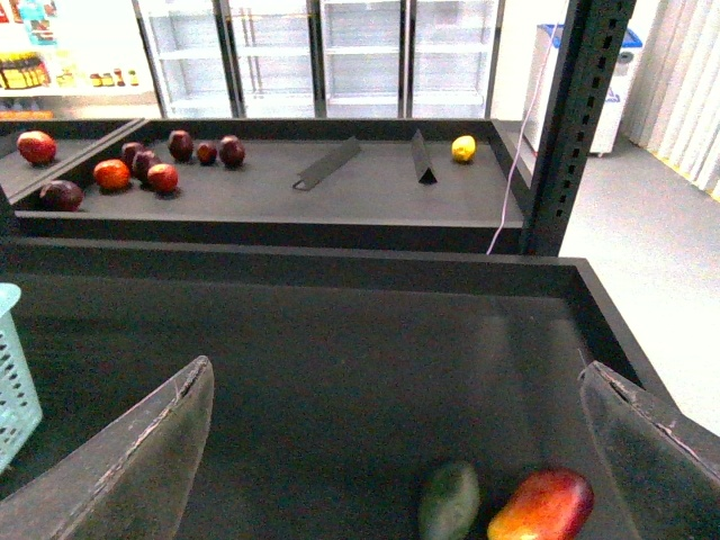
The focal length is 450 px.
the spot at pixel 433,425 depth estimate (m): 0.563
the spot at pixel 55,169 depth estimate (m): 1.168
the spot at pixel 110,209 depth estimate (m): 1.090
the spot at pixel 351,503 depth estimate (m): 0.478
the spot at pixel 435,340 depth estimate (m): 0.697
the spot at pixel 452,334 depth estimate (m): 0.710
